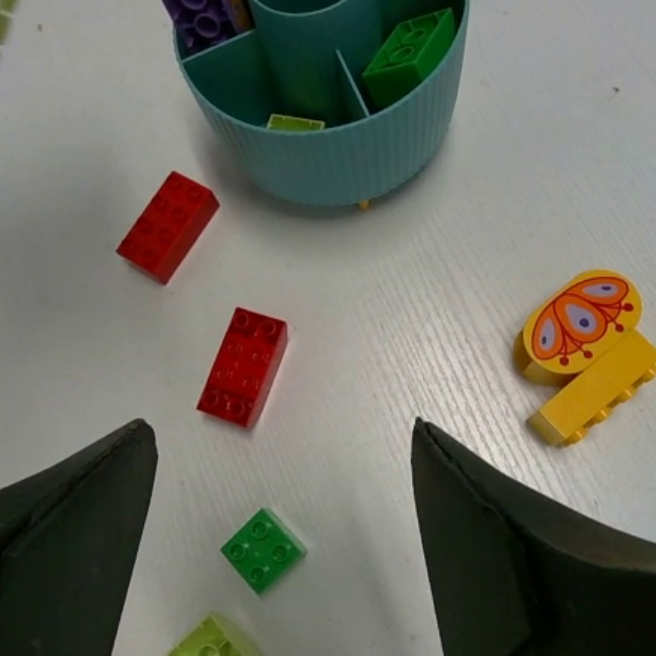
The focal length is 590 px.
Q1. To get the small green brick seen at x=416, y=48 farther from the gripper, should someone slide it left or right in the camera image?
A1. right

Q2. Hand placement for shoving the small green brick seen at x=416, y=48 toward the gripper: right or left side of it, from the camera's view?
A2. right

